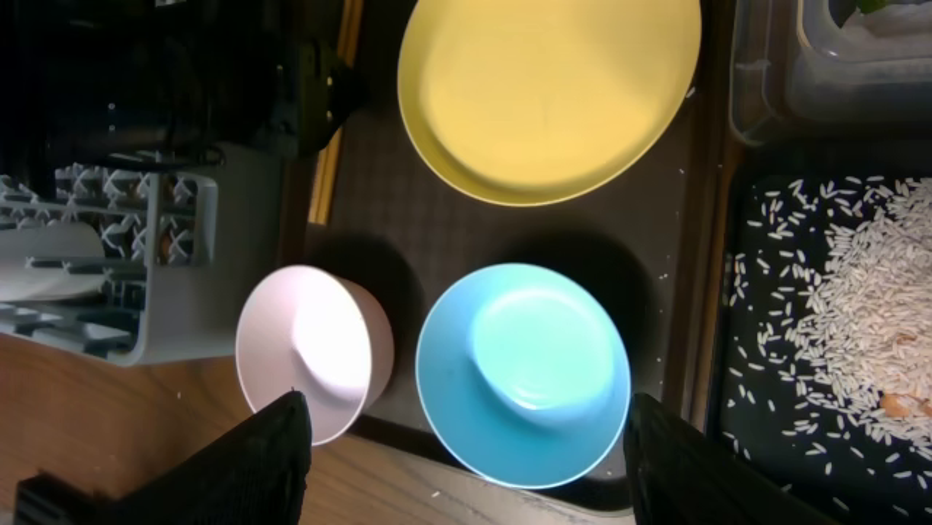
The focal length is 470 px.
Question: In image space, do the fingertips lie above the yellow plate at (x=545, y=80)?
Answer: no

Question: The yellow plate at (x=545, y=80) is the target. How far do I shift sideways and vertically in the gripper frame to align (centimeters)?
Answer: right: 5.1, up: 5.1

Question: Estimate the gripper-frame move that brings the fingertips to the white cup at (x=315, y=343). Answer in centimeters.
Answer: left: 11.5, down: 13.9, forward: 23.3

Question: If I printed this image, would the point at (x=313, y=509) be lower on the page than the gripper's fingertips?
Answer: yes

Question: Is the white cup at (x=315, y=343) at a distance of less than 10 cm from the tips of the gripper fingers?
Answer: no

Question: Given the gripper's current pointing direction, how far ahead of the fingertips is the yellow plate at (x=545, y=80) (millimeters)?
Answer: 245

